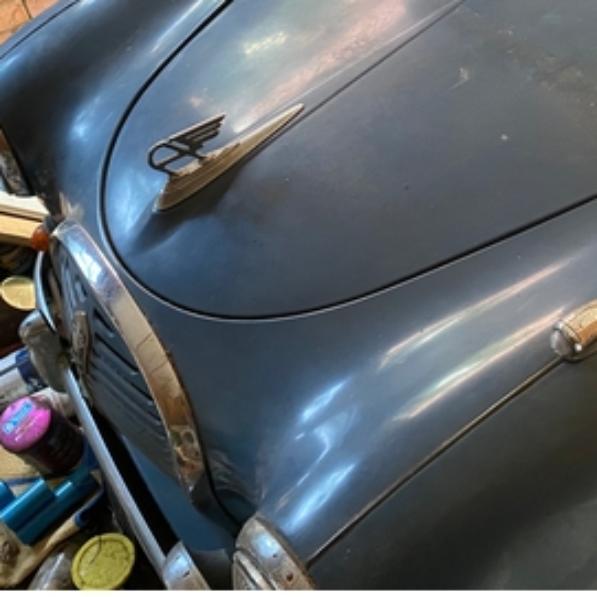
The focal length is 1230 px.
**Question:** Give an estimate of the distance between the car bonnet at pixel (x=454, y=82) and the purple container at pixel (x=40, y=437). Tell me briefly.
**Answer:** Close to 0.92 m.

**Question:** What would you say the width of the purple container is? Tell me briefly.
**Answer:** Best guess: 0.10 m.

**Question:** Which of the purple container or the car bonnet is the shorter distance from the camera? Tell me briefly.
**Answer:** The car bonnet, I think.

**Question:** distance from camera to the chrome trim strip at pixel (x=144, y=357)? Tell me briefly.
**Answer:** 1.47 m.

